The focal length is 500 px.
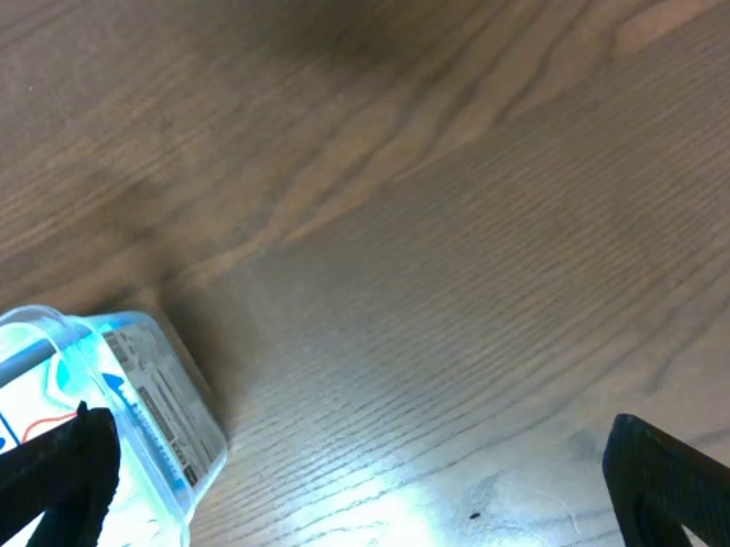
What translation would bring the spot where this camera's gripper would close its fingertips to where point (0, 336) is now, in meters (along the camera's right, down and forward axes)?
(-0.163, -0.006, 0.124)

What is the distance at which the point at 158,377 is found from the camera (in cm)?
27.0

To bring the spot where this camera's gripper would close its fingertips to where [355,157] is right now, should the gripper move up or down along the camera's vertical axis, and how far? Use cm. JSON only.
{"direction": "up", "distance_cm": 10.4}

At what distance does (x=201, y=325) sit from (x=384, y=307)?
0.113 m

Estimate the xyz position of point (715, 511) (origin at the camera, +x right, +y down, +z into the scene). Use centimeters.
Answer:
(4.8, 3.2, 6.7)

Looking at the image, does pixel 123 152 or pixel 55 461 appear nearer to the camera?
pixel 55 461

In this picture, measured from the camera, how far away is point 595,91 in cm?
28.3

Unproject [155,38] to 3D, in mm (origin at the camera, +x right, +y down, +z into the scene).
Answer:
(-128, -144, 298)

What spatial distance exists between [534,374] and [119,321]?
0.239 m

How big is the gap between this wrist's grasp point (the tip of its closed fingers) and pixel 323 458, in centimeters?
22.1

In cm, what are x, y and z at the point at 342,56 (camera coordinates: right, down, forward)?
(-1.3, -12.9, 29.2)

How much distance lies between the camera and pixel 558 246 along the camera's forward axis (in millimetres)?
288

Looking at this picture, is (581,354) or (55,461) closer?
(55,461)

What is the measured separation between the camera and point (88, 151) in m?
0.303

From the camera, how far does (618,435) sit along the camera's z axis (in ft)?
0.306

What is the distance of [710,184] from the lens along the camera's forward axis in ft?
0.924

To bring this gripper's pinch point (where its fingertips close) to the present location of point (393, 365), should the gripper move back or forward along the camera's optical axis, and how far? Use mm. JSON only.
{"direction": "forward", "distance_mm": 201}

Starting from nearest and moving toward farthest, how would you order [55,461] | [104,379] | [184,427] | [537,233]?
[55,461] < [104,379] < [184,427] < [537,233]

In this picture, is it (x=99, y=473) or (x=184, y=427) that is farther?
(x=184, y=427)

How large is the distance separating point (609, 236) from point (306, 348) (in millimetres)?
190

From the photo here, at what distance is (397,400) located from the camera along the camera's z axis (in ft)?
0.972

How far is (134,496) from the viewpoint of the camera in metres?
0.252

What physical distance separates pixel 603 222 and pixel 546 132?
2.42 inches

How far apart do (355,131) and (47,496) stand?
0.252m

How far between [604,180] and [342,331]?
0.176 meters

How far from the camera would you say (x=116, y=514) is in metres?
0.253

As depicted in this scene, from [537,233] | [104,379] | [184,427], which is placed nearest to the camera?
[104,379]
